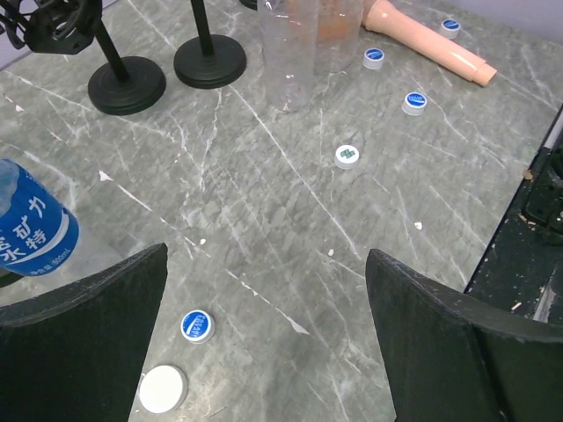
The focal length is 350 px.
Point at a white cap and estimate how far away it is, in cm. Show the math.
Pixel: (163, 389)
Edge pixels: (147, 374), (179, 405)
Apparent size = sqrt((179 - 147)**2 + (405 - 374)**2) = 45 px
Actual size ~ 4.1 cm
Depth = focal length * actual size / apparent size = 350 * 4.1 / 45 = 31.9 cm
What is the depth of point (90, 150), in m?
0.45
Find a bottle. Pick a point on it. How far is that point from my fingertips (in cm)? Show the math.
Where the fingertips would meet: pixel (266, 254), depth ~ 14.9 cm
Bottle: pixel (288, 21), depth ~ 37.1 cm
Forward = object depth - fingertip depth = 37.1 - 14.9 = 22.2 cm
Right of the fingertips ~ 1.4 cm
Down from the fingertips ~ -22.6 cm
Distance = sqrt(forward**2 + right**2 + down**2) = sqrt(22.2**2 + 1.4**2 + (-22.6)**2) = 31.7 cm
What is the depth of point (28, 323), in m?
0.07
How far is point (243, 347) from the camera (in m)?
0.33
